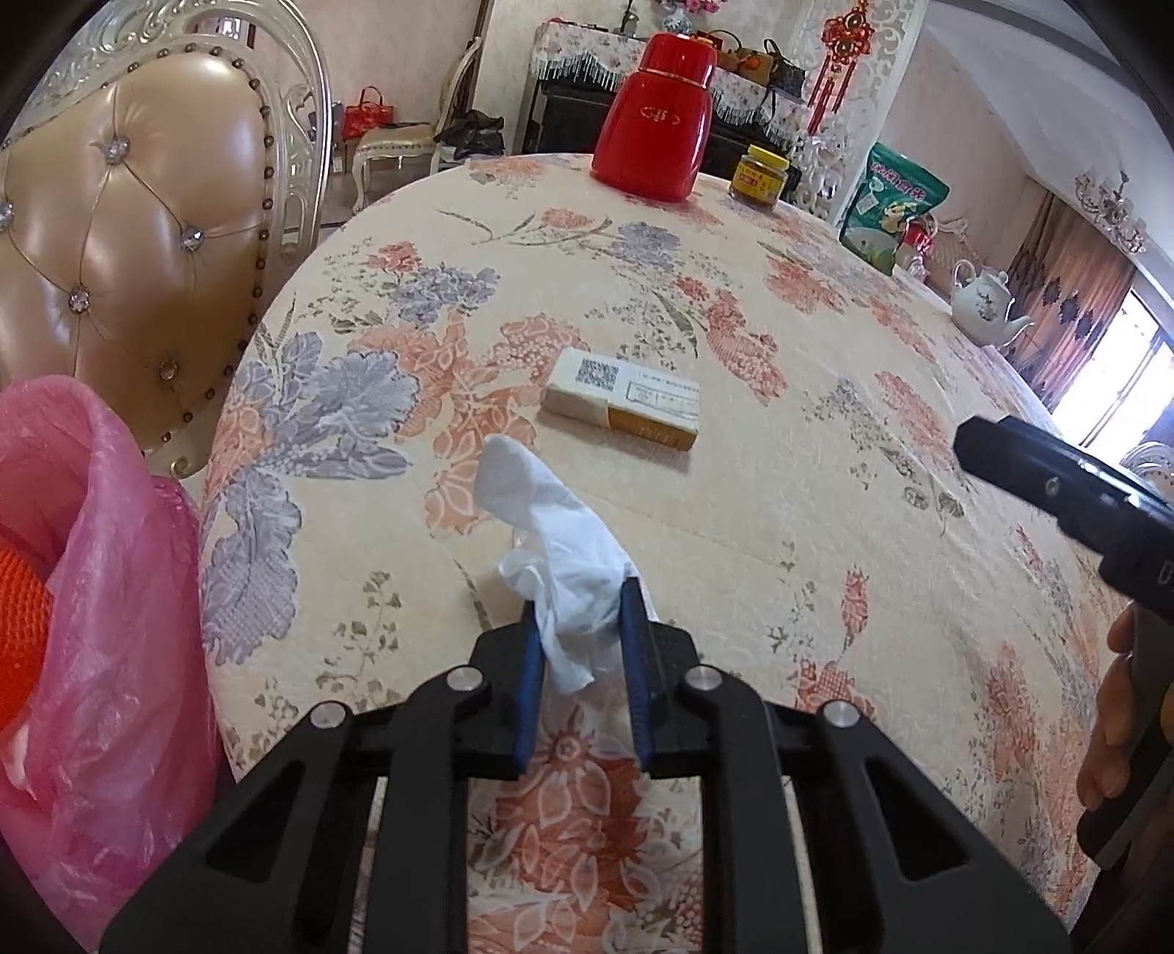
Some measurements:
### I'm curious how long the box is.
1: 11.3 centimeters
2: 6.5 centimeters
2: 6.5 centimeters

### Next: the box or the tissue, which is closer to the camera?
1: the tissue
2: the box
1: the tissue

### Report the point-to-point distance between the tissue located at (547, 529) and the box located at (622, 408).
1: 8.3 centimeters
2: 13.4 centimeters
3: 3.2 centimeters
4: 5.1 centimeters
1: 8.3 centimeters

